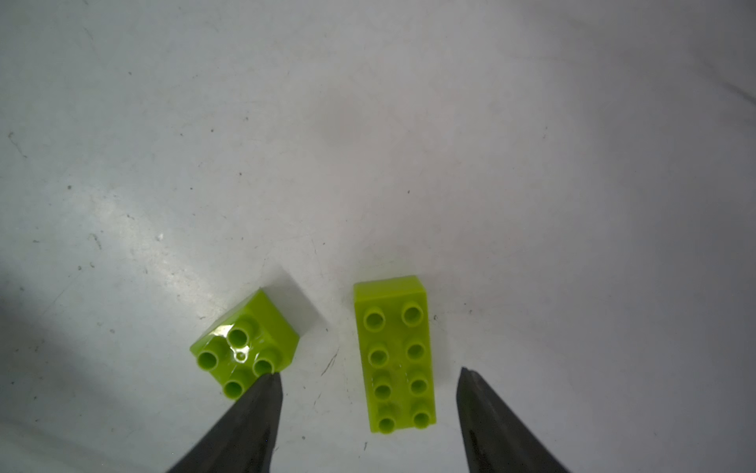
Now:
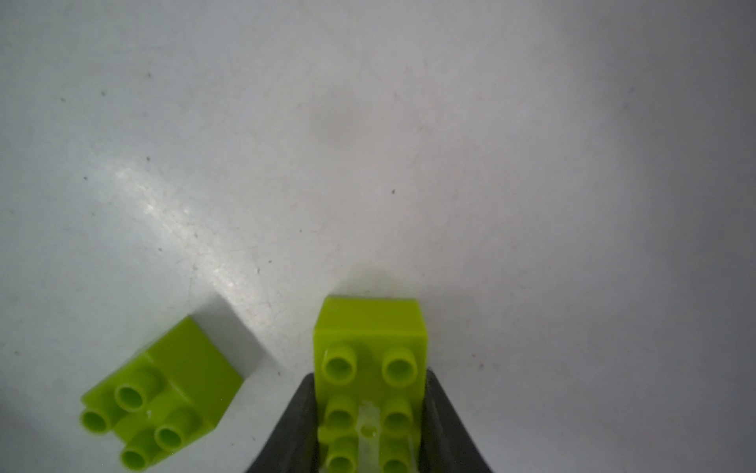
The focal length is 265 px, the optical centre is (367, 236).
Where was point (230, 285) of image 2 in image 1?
[294, 263]
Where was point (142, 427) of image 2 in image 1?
[238, 366]
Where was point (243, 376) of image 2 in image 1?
[299, 334]
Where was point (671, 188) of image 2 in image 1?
[574, 184]
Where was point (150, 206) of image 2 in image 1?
[238, 207]
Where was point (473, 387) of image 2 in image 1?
[465, 328]
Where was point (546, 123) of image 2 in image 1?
[500, 147]
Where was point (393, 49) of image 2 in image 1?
[407, 103]
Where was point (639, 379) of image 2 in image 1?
[571, 311]
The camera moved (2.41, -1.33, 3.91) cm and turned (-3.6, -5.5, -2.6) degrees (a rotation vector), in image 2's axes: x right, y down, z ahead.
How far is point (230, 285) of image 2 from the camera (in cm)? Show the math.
Match in image 1: (294, 263)
Lens distortion: small
Without the rotation = (294, 263) rotated by (3.6, 5.5, 2.6) degrees = (320, 243)
Disparity in x = 320 - 230 = 90 px
Pixels from centre = 320 - 367 = -47 px
Depth = (focal length × move right - pixels from centre × move ahead) / disparity = (265 × 2.41 - (-47) × 3.91) / 90 = (638.65 - (-183.77)) / 90 = 822.42 / 90 = 9.1 cm
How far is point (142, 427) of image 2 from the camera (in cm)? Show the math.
Match in image 1: (238, 366)
Lens distortion: small, but non-square pixels can throw off triangulation
Depth by eye ≈ 8.5 cm
